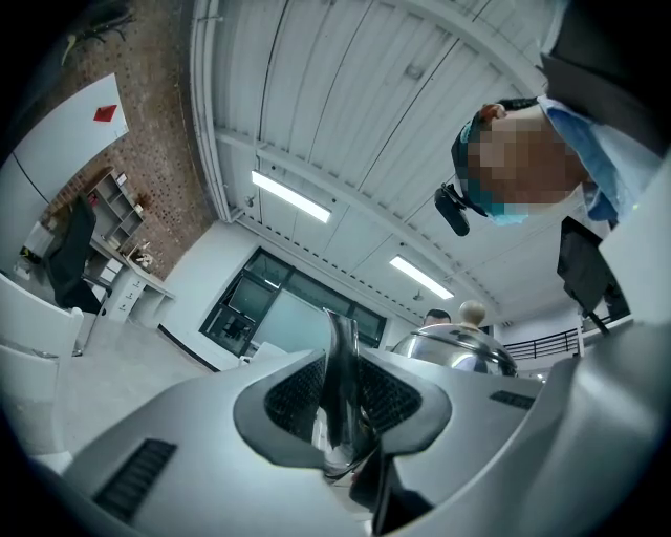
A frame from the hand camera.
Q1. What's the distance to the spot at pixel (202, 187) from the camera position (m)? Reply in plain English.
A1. The spot at pixel (202, 187) appears at a camera distance of 2.12 m.

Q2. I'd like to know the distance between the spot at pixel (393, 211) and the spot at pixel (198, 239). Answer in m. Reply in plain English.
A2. Straight-line distance, the spot at pixel (393, 211) to the spot at pixel (198, 239): 3.77 m.

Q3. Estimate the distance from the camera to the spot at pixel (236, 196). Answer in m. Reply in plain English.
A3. The spot at pixel (236, 196) is at a depth of 2.81 m.

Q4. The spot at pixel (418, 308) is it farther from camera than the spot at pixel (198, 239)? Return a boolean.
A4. true

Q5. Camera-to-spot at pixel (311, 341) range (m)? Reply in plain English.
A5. Relative to the camera, the spot at pixel (311, 341) sits at a depth of 3.10 m.

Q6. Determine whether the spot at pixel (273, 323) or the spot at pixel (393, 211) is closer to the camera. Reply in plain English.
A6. Comparing the spot at pixel (273, 323) and the spot at pixel (393, 211), the smaller distance from the camera belongs to the spot at pixel (393, 211).

